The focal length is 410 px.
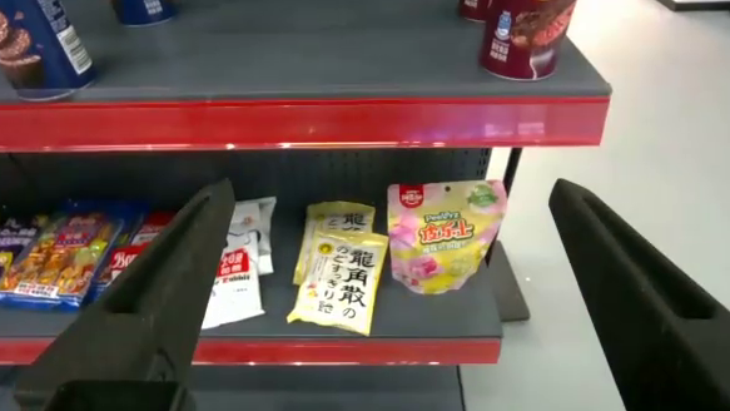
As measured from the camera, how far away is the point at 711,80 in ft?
7.00

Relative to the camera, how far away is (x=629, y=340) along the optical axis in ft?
0.29

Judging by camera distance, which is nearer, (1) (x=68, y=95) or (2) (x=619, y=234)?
(2) (x=619, y=234)

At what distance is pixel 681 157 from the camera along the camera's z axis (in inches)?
69.78

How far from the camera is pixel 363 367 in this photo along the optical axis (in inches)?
39.74

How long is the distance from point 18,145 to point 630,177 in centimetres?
192.6

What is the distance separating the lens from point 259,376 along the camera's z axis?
99.5 cm

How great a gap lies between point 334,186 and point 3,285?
58.5cm

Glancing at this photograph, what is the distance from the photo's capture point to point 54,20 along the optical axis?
312 mm

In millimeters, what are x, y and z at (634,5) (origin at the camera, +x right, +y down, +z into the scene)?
(1794, -1331, 2773)

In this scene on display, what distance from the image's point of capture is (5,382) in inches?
38.82

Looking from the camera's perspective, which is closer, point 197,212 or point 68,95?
point 197,212

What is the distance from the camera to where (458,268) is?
0.66 meters

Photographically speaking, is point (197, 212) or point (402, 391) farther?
point (402, 391)

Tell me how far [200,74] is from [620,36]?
2806mm

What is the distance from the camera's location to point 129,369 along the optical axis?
69 millimetres

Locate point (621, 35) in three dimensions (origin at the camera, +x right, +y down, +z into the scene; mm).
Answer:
(1526, -1007, 2469)

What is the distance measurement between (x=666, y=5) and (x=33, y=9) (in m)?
3.58

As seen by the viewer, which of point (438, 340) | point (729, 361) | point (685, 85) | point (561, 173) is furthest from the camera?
point (685, 85)

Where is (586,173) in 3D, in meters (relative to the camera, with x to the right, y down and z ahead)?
(0.907, -0.129, 1.693)

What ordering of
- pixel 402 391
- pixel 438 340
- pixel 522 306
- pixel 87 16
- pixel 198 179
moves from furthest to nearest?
pixel 522 306, pixel 402 391, pixel 198 179, pixel 438 340, pixel 87 16

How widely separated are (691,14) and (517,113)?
3250 millimetres

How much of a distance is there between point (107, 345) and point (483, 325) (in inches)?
25.12
